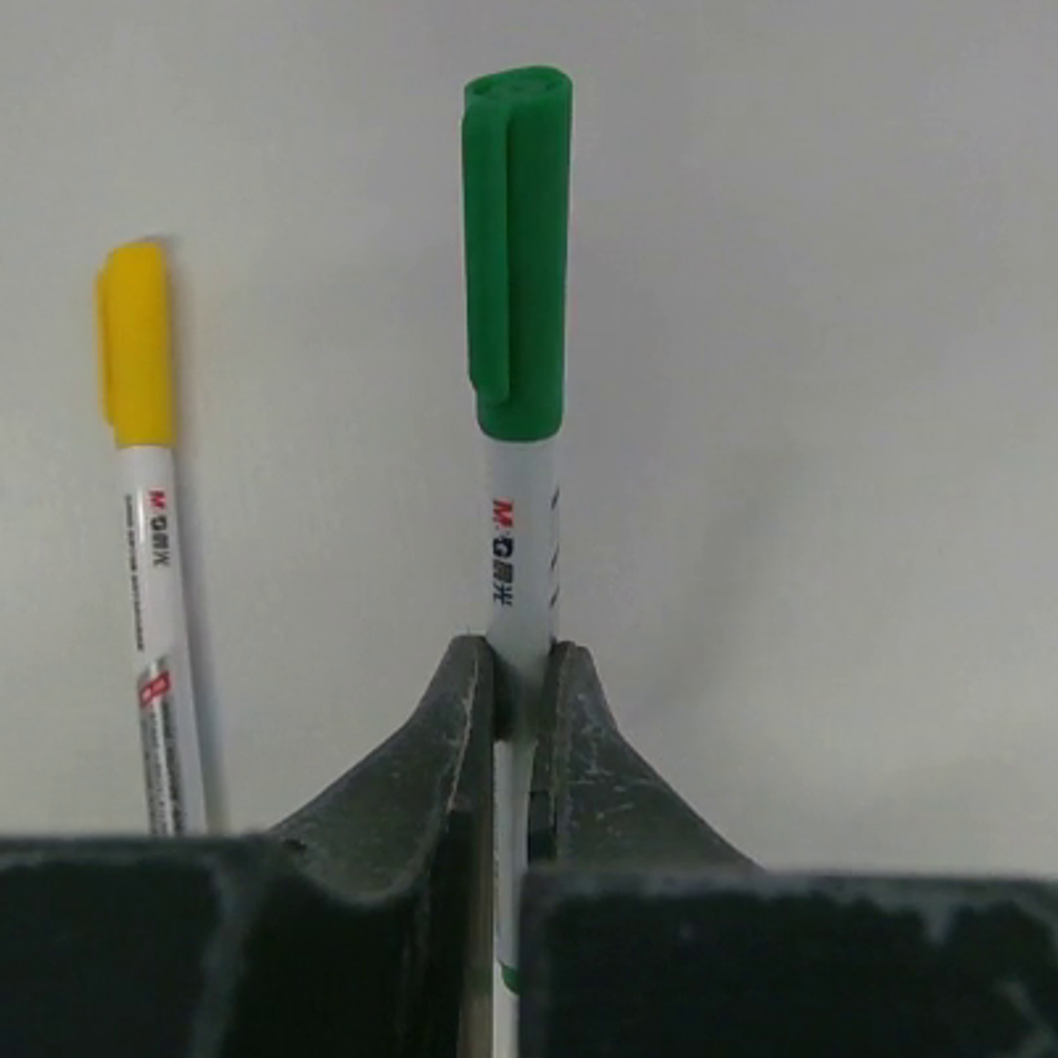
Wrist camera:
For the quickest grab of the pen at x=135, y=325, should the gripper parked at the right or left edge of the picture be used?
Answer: left
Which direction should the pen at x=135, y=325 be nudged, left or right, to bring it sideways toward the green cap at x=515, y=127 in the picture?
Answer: right
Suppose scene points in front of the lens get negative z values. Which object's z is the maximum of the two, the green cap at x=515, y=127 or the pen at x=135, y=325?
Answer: the green cap
